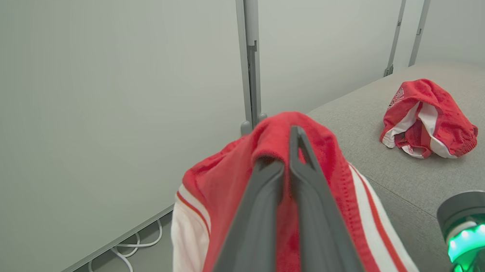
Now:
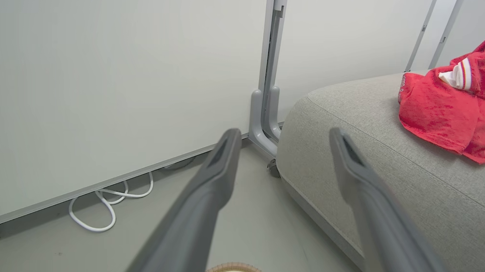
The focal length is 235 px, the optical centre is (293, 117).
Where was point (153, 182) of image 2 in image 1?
[162, 227]
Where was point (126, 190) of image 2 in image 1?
[138, 241]
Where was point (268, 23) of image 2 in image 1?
[244, 58]
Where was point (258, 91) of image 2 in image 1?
[246, 122]
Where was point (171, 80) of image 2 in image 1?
[161, 135]
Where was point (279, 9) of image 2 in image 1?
[252, 44]
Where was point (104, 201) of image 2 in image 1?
[120, 255]
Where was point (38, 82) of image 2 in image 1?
[39, 169]
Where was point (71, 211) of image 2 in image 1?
[91, 271]
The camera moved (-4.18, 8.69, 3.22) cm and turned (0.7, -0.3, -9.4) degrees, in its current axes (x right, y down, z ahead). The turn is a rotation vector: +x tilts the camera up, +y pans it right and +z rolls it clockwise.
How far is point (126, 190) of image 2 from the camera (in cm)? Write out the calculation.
In image 1: (138, 241)
Lens distortion: small
Without the rotation = (138, 241) rotated by (-0.7, 0.3, 9.4) degrees = (120, 217)
Disparity in y = 217 - 190 = 27 px
Pixels from centre = 217 - 117 = 100 px
Depth = (focal length * move down - pixels from centre * move ahead) / disparity = (235 * 8.69 - 100 * 3.22) / 27 = (2042.15 - 322) / 27 = 1720.15 / 27 = 63.7 cm
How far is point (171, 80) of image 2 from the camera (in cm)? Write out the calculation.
In image 1: (161, 135)
Lens distortion: small
Without the rotation = (161, 135) rotated by (-0.7, 0.3, 9.4) degrees = (161, 116)
Disparity in y = 116 - 80 = 36 px
Pixels from centre = 116 - 117 = -1 px
Depth = (focal length * move down - pixels from centre * move ahead) / disparity = (235 * 8.69 - (-1) * 3.22) / 36 = (2042.15 - (-3.22)) / 36 = 2045.37 / 36 = 56.8 cm
